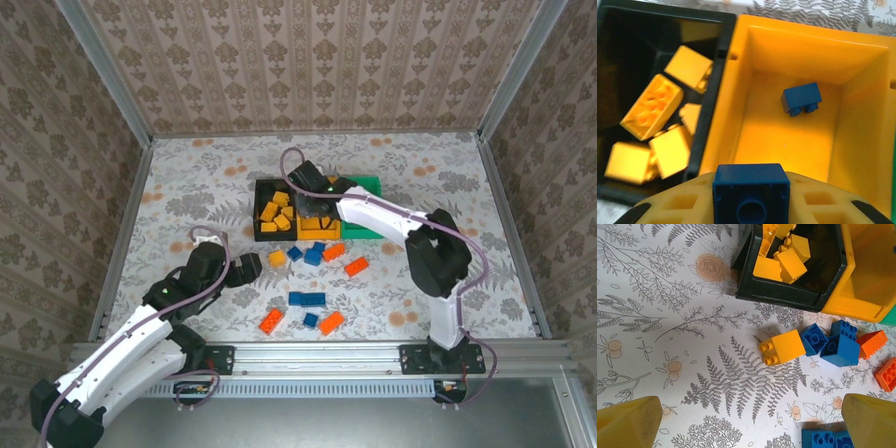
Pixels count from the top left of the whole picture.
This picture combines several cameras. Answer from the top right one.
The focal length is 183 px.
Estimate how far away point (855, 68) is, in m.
0.153
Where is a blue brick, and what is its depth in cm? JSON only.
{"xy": [751, 193], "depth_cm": 6.6}
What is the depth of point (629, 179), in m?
0.169
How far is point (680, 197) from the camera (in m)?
0.069
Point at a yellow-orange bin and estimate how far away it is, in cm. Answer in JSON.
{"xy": [859, 70], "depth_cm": 15.4}
